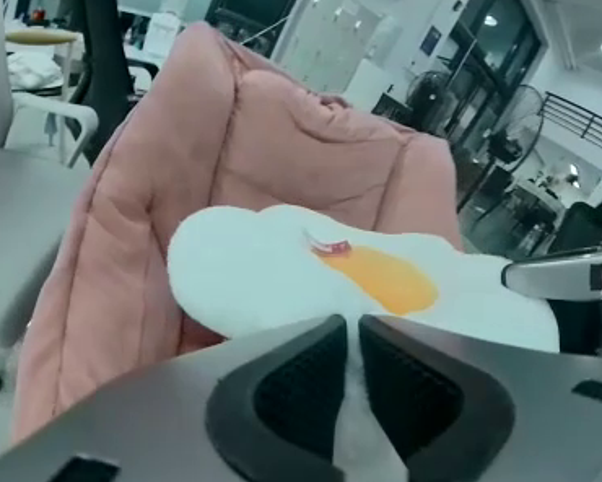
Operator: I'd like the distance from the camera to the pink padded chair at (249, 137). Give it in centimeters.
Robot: 39.8
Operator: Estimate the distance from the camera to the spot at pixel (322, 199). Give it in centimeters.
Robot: 48.1
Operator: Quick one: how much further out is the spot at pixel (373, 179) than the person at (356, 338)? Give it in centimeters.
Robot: Not in the image.
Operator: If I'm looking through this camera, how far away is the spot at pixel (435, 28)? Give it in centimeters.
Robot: 253.6
